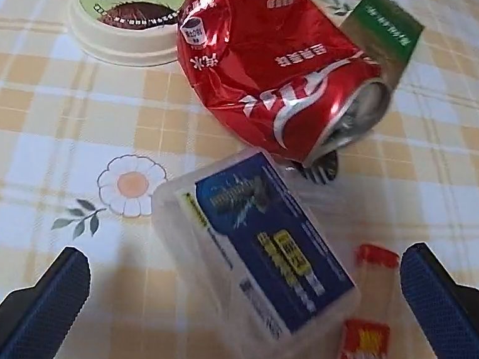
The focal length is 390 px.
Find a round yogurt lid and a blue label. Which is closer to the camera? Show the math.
Round yogurt lid: at (132, 12), depth: about 19.7 cm
Blue label: at (255, 260), depth: about 13.2 cm
Comparison: 13.2 < 19.7
Closer to the camera: blue label
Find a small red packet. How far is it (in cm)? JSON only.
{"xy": [361, 354], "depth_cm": 13.6}
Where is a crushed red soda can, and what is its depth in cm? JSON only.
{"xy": [277, 63], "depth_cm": 16.9}
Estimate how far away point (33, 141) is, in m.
0.16
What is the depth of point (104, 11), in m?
0.19
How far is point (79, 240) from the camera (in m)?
0.14
